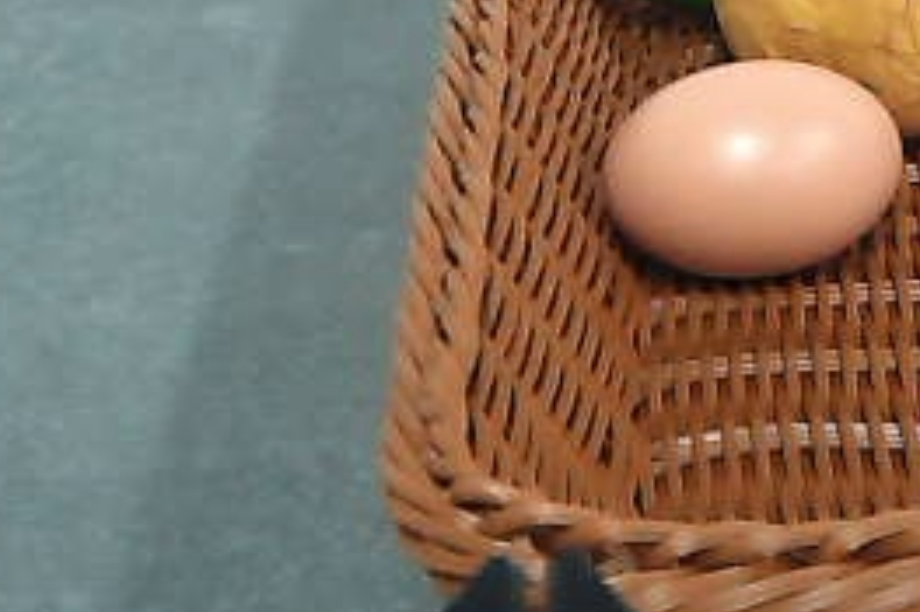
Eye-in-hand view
What's the real length of the pink egg, longest dimension?
Answer:
The longest side of the pink egg is approximately 6 cm.
From this photo, how wide is the pink egg?
Answer:
The span of the pink egg from edge to edge is 4 cm.
distance camera the pink egg
Answer:
From the lens, the pink egg is about 30 cm away.
